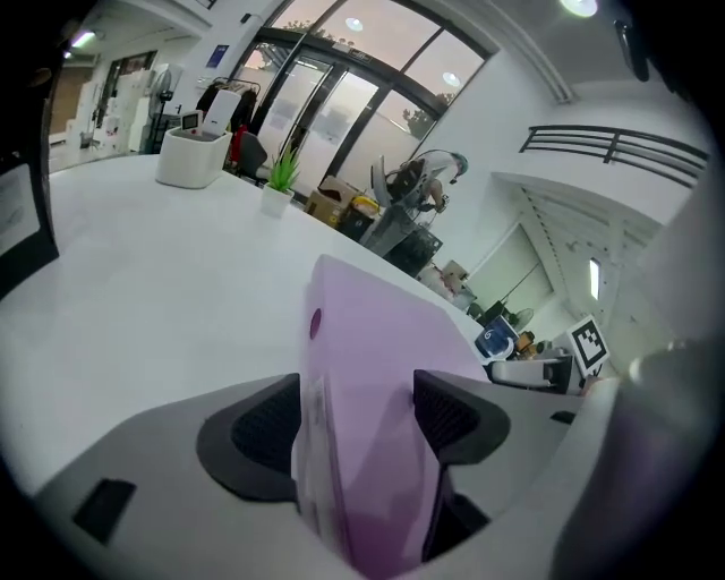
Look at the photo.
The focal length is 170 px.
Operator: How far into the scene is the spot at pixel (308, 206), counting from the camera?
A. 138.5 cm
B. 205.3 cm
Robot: B. 205.3 cm
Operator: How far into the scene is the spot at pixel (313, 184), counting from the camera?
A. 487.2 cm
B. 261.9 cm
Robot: B. 261.9 cm
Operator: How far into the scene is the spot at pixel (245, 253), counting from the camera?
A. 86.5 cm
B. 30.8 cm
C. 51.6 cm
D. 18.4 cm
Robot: D. 18.4 cm
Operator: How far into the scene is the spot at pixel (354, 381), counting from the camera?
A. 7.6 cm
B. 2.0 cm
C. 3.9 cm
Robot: A. 7.6 cm
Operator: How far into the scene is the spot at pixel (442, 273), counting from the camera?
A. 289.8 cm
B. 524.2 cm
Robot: A. 289.8 cm
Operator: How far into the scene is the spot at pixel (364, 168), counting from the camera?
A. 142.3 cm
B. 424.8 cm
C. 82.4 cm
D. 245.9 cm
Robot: D. 245.9 cm
